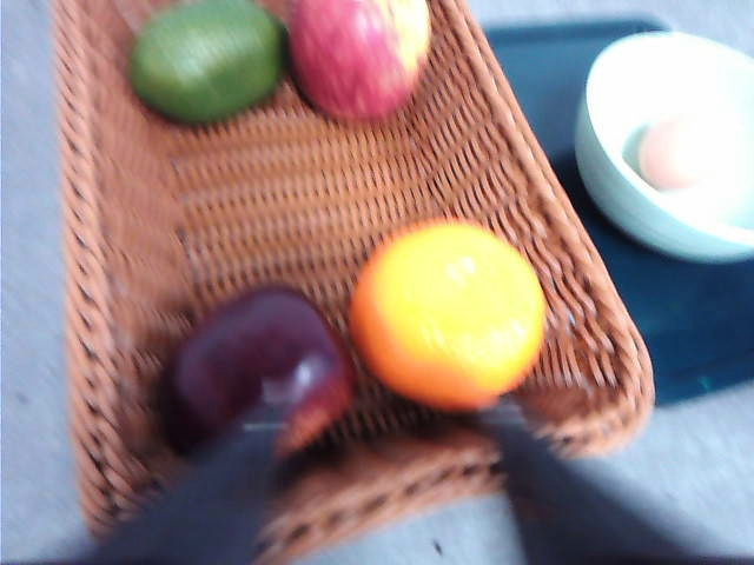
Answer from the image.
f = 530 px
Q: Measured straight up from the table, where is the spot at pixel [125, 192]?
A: approx. 4.7cm
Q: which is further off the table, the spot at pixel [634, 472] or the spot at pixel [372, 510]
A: the spot at pixel [372, 510]
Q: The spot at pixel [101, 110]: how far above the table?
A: approx. 5.7cm
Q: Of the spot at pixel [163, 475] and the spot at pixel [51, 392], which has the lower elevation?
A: the spot at pixel [51, 392]
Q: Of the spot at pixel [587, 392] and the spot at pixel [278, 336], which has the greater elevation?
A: the spot at pixel [278, 336]
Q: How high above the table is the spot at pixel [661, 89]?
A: approx. 3.5cm
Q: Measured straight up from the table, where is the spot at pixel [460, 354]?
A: approx. 6.5cm
